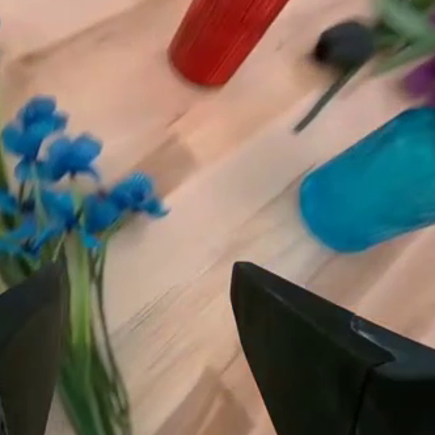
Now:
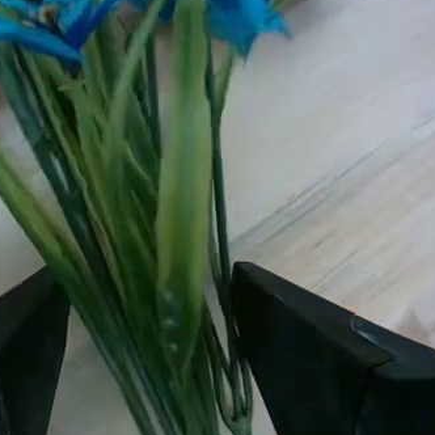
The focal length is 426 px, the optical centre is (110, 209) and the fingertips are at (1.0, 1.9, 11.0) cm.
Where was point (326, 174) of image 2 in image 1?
[154, 298]
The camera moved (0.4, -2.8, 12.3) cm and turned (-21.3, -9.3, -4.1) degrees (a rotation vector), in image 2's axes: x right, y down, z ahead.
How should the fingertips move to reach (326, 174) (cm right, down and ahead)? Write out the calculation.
In image 1: (154, 298)
Lens distortion: small
Without the rotation = (154, 298) rotated by (21.3, 9.3, 4.1) degrees = (225, 143)
Disparity in x = 225 - 326 = -101 px
Pixels from centre = 225 - 110 = 115 px
Depth = (focal length * move right - pixels from centre * move ahead) / disparity = (426 * 0.4 - 115 * 12.3) / (-101) = (170.4 - 1414.5) / (-101) = -1244.1 / (-101) = 12.3 cm
Right of the camera = (x - centre x) * depth / focal length = (326 - 110) * 12.3 / 426 = 6.2 cm
Down from the camera = (y - centre y) * depth / focal length = (174 - 209) * 12.3 / 426 = -1.0 cm
Offset = (right, down, depth) - fingertips = (6.2, -1.0, 12.3) - (1.0, 1.9, 11.0) = (5.2, -2.9, 1.3) cm
Between the fingers? no
